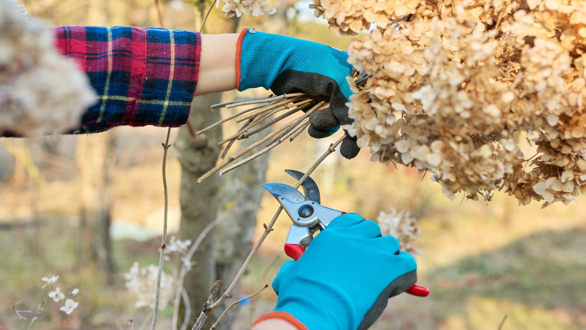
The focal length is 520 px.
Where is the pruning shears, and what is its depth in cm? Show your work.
Location: (309, 218)
Endpoints: (265, 184), (426, 295)
Span in the image = √((426 - 265)² + (295 - 184)²) = 196 px
True span ≈ 21.1 cm
Distance from the camera = focal length × true span / span in the image = 520 × 21.1 / 196 = 56.0 cm
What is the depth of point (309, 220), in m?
0.552
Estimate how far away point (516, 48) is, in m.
0.441
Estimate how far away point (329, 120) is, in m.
0.558
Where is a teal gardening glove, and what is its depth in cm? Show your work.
Location: (298, 77)
Endpoints: (241, 34), (359, 149)
Span in the image = √((359 - 241)² + (149 - 34)²) = 165 px
True span ≈ 18.6 cm
Distance from the camera = focal length × true span / span in the image = 520 × 18.6 / 165 = 58.6 cm
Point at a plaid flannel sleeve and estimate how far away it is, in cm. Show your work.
Location: (134, 74)
Endpoints: (57, 48), (194, 89)
Span in the image = √((194 - 57)² + (89 - 48)²) = 143 px
True span ≈ 15.6 cm
Distance from the camera = focal length × true span / span in the image = 520 × 15.6 / 143 = 56.7 cm
